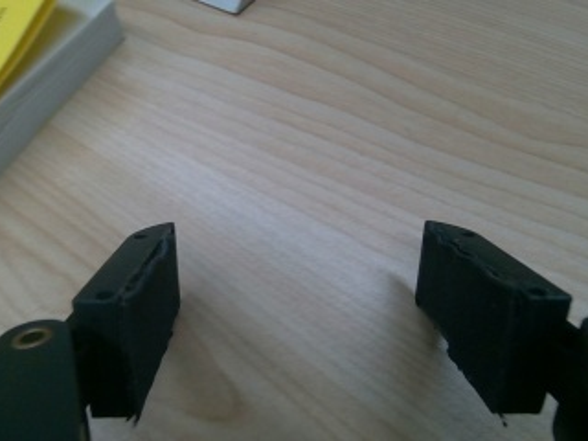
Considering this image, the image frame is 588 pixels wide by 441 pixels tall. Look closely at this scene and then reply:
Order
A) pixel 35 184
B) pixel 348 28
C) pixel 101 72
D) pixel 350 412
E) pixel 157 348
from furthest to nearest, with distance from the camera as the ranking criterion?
pixel 348 28 → pixel 101 72 → pixel 35 184 → pixel 350 412 → pixel 157 348

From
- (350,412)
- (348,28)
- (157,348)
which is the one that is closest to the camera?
(157,348)

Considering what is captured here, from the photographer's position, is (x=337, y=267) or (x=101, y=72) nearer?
(x=337, y=267)

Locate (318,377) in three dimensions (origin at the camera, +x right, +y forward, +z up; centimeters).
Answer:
(0.6, 9.8, -3.8)

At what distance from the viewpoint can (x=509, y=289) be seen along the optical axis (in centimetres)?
6.5

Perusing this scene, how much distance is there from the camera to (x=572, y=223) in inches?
4.95

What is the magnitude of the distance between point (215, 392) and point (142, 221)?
5.3 cm

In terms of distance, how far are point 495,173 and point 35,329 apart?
0.435 ft

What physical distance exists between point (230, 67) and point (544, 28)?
134 millimetres

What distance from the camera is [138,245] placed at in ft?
0.252

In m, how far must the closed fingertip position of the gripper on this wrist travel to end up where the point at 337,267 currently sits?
0.013

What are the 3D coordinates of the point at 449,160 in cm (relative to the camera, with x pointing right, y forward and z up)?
(5.1, 13.5, 2.0)

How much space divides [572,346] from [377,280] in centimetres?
5.2

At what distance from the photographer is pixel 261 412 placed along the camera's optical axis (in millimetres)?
92

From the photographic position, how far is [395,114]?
0.144 metres

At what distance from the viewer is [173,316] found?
9.4cm

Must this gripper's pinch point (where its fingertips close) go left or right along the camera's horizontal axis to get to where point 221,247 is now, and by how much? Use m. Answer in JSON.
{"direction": "left", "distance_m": 0.021}

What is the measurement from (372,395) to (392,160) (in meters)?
0.073

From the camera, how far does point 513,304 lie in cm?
6.4

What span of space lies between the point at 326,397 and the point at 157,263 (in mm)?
52

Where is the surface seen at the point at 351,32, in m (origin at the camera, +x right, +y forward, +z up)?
(0.024, 0.168, 0.078)

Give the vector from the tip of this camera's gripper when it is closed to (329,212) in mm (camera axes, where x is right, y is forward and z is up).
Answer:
(10, 9, 9)

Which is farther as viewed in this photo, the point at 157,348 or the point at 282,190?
the point at 282,190

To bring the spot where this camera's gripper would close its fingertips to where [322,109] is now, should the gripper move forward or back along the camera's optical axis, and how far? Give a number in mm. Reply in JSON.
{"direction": "forward", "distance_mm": 31}

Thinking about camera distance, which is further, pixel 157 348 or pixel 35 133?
pixel 35 133

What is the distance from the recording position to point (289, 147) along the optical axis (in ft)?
0.438

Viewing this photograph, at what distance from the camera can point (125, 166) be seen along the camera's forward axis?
0.125 m
